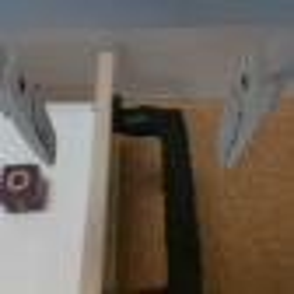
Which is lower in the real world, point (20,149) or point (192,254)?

Point (20,149) is lower.

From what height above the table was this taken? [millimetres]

It's 464 mm up.

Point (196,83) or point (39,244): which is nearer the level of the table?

Point (196,83) is lower.

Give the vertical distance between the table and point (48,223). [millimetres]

It's 120 mm up.

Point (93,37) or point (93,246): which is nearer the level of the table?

Point (93,37) is lower.

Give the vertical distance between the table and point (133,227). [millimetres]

It's 0 mm up.

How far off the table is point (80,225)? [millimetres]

Its height is 121 mm.

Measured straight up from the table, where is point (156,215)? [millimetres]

Its height is 0 mm.

